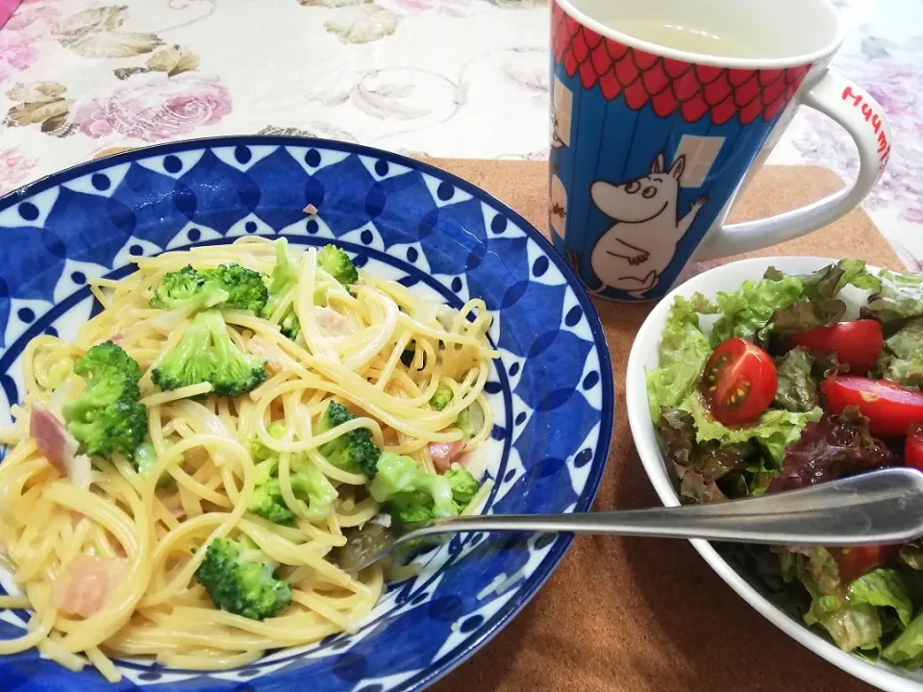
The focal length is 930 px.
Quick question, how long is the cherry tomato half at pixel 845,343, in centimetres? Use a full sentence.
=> The length of the cherry tomato half at pixel 845,343 is about 3.0 cm.
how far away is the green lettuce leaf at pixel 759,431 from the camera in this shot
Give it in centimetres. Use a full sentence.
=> Along the camera's viewing axis, the green lettuce leaf at pixel 759,431 is 28.1 cm out.
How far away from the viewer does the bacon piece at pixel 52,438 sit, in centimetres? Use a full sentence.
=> The bacon piece at pixel 52,438 sits 27.9 cm from the camera.
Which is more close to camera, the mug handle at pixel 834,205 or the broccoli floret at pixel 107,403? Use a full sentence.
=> Between the mug handle at pixel 834,205 and the broccoli floret at pixel 107,403, the lens is nearest to the broccoli floret.
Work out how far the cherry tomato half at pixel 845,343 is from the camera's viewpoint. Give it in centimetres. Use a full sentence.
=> From the viewpoint of this photo, the cherry tomato half at pixel 845,343 is 29.9 cm away.
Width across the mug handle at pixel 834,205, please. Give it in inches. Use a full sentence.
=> Edge to edge, the mug handle at pixel 834,205 spans 1.6 in.
